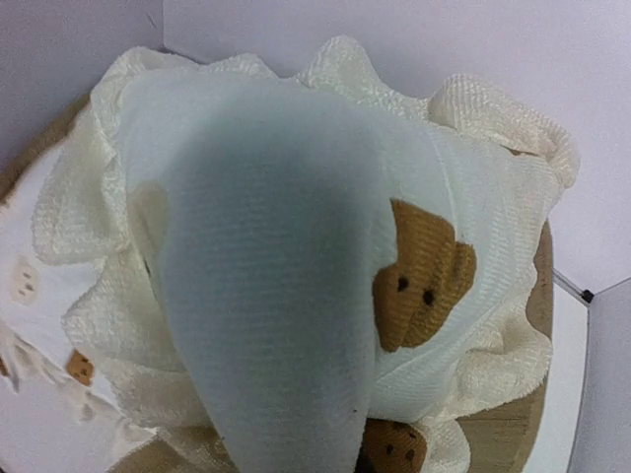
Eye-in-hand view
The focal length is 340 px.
Pixel 595,321 is less than 40 centimeters from camera, true? True or false?
false
Pixel 231,35 is less than 100 centimeters from camera, true? True or false?
true
Pixel 327,27 is less than 100 centimeters from camera, true? True or false?
true
Pixel 598,200 is less than 19 centimeters from camera, true? True or false?
false
Pixel 80,434 is less than 64 centimeters from camera, true? True or false?
true
Pixel 583,159 is less than 17 centimeters from camera, true? True or false?
false
Is distance camera to pixel 44,327 smaller than 9.2 centimeters? True or false?
false
How far is pixel 595,321 to pixel 231,35?
Roughly 95.7 centimeters.
